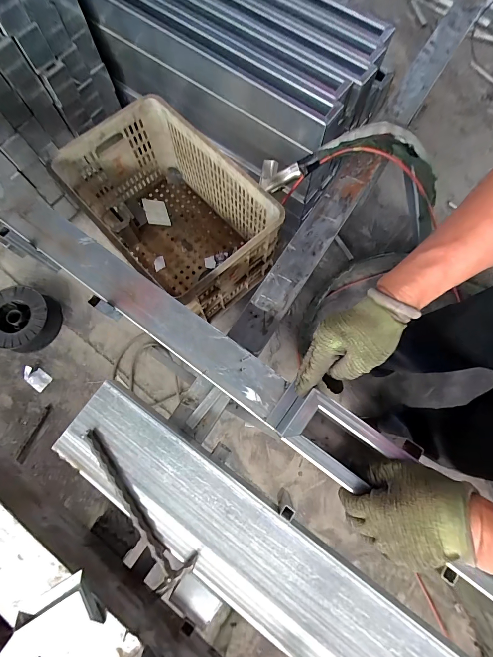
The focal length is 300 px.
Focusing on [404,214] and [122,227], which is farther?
[404,214]

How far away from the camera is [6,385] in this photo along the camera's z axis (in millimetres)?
1194

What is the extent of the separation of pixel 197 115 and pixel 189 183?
0.787ft

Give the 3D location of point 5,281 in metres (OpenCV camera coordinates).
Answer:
(-1.053, -0.206, 1.316)

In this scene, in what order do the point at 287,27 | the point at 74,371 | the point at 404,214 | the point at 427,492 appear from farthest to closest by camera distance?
1. the point at 404,214
2. the point at 74,371
3. the point at 287,27
4. the point at 427,492

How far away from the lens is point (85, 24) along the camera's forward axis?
3.062 ft

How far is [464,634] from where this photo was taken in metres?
1.019

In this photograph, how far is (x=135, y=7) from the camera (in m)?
0.802

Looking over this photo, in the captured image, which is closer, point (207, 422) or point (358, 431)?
point (358, 431)

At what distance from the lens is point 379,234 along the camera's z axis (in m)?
1.411

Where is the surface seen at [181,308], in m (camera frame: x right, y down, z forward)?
(-0.116, -0.035, 0.537)

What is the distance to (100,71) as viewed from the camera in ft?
3.474

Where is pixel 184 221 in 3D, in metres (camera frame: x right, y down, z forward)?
(-0.204, -0.355, 1.001)

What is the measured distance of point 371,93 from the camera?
2.964 ft

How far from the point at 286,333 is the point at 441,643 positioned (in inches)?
37.57

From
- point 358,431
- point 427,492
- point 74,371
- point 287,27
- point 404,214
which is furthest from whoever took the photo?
point 404,214

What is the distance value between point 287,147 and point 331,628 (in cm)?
112.0

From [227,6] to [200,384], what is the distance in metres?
1.054

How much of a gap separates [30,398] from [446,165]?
6.921ft

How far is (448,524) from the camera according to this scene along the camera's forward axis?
306mm

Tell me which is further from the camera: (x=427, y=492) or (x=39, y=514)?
(x=39, y=514)

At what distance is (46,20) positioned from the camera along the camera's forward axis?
0.842 meters

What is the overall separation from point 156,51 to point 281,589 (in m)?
1.327
